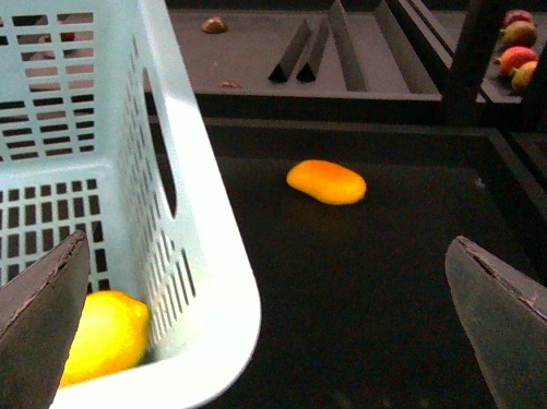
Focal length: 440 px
Prompt: How long does the mango at pixel [326, 182] measure from end to end? Tell me briefly.
Response: Roughly 12.1 cm at its longest.

Prompt: Please report the distance between the lens and the mango at pixel [326, 182]. Tell me briefly.
Response: Approximately 66.7 cm.

